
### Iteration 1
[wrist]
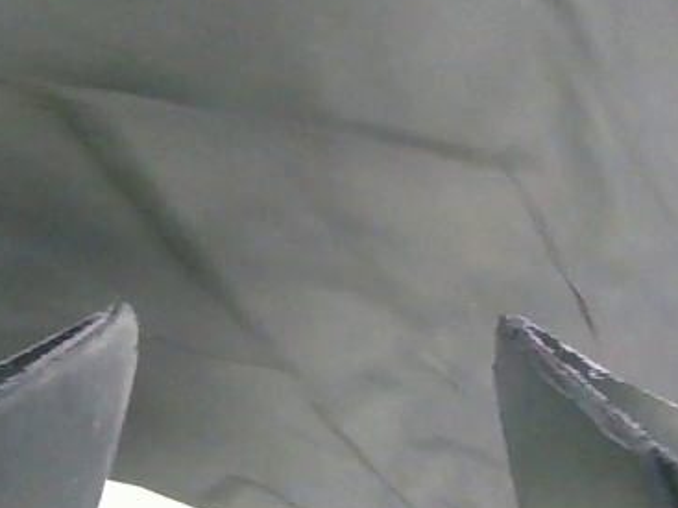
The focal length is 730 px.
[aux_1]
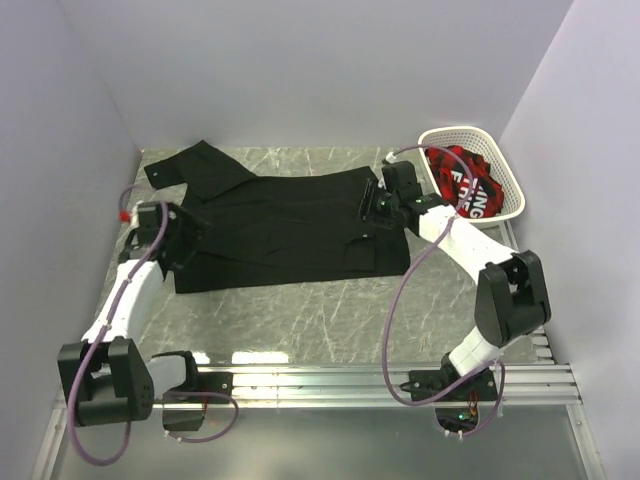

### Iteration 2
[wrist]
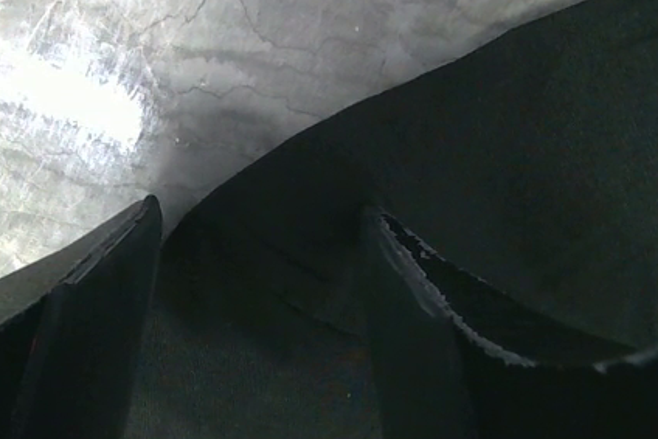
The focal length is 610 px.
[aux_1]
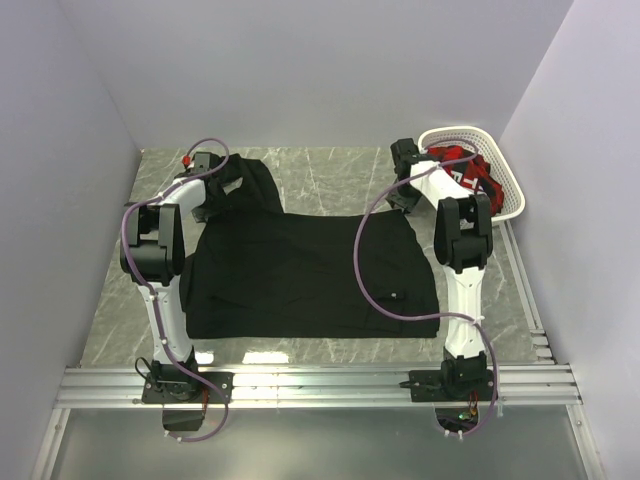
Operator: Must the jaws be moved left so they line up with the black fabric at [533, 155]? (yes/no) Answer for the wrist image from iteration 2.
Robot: no
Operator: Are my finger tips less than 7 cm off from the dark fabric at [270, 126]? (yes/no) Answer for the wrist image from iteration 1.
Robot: no
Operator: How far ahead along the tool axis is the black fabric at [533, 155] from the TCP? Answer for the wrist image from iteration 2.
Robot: For the fingertips to be even with the black fabric at [533, 155], the arm must advance 1 cm.
